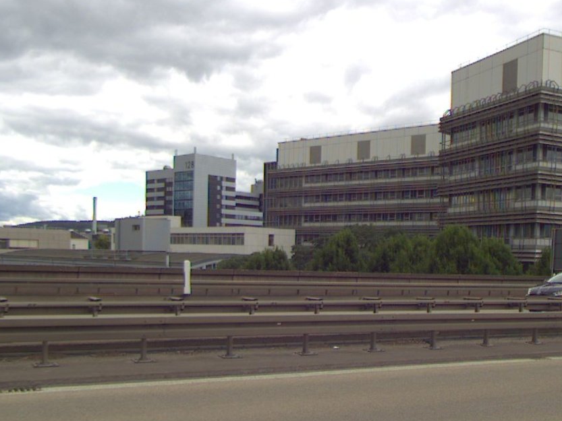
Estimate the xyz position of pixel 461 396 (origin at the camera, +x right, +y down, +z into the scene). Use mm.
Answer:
(2088, 2071, 7450)

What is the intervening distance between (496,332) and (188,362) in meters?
7.22

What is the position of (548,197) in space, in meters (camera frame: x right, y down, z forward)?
(30.73, -1.42, 75.34)

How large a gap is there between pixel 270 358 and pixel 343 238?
4926cm

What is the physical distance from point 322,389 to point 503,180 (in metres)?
75.4

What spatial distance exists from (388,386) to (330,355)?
2.21 metres

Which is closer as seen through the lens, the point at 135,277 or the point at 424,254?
the point at 135,277

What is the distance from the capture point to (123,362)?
8.83m

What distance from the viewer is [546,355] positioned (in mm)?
11083

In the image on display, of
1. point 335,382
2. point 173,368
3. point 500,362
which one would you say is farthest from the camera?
point 500,362

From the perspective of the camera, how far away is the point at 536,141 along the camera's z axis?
246 feet

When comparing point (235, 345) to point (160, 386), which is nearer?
point (160, 386)

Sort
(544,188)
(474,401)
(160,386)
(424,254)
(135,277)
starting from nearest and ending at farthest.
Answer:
(474,401), (160,386), (135,277), (424,254), (544,188)

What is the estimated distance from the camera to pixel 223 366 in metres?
9.07

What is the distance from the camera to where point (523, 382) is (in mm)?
8379

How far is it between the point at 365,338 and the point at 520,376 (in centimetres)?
308

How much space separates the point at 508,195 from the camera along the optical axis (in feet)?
258

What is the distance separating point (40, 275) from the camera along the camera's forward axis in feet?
73.3

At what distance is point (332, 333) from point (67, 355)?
460cm

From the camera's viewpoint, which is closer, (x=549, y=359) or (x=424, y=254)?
(x=549, y=359)

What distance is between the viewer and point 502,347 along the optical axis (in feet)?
37.7

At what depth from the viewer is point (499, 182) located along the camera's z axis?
78.6 m

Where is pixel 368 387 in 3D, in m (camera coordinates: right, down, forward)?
(1.06, 2.04, 7.76)
